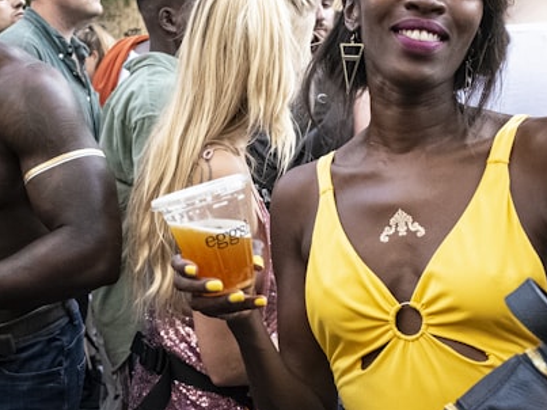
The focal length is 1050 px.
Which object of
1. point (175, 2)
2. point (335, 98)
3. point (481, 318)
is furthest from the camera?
point (175, 2)

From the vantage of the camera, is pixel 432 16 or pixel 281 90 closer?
pixel 432 16

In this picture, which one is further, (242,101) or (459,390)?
(242,101)

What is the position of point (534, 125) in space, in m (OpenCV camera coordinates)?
(0.54, -0.16, 2.21)

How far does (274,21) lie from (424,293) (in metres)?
1.40

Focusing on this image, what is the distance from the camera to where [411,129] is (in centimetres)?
238

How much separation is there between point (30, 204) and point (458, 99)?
50.4 inches

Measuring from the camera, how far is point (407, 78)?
235 cm

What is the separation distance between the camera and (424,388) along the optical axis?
6.80ft

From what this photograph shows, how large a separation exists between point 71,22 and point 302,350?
13.7ft

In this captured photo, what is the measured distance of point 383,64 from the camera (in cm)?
239

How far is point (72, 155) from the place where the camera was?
2.89m

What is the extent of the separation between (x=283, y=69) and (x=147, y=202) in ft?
1.90

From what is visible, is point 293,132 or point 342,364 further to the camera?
point 293,132

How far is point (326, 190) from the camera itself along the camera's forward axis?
2.34 meters

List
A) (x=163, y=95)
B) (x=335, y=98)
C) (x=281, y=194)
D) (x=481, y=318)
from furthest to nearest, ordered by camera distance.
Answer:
(x=163, y=95) > (x=335, y=98) > (x=281, y=194) > (x=481, y=318)

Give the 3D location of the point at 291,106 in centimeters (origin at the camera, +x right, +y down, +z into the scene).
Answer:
(6, -34, 369)

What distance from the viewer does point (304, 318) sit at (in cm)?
237

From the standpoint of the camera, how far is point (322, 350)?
2.41 m

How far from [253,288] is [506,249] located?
0.51 m

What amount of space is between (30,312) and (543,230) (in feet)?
5.21

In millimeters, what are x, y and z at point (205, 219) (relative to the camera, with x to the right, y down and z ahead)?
(-132, 27, 2033)

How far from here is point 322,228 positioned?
2.28m
